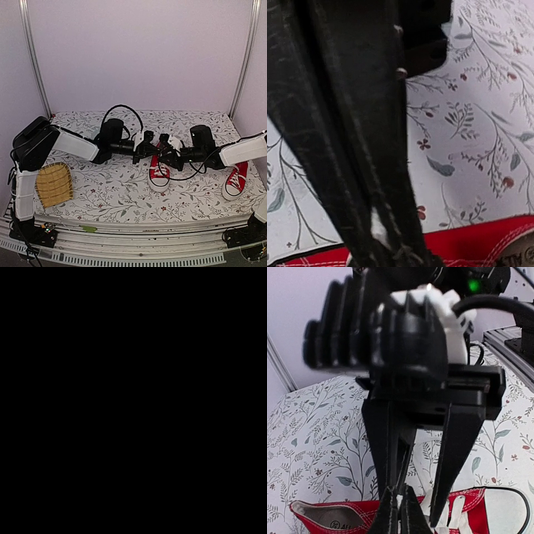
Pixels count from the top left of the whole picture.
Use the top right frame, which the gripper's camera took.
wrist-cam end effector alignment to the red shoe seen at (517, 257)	3.6 in right / 2.8 in down.
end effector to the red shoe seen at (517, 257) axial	2.0 in.
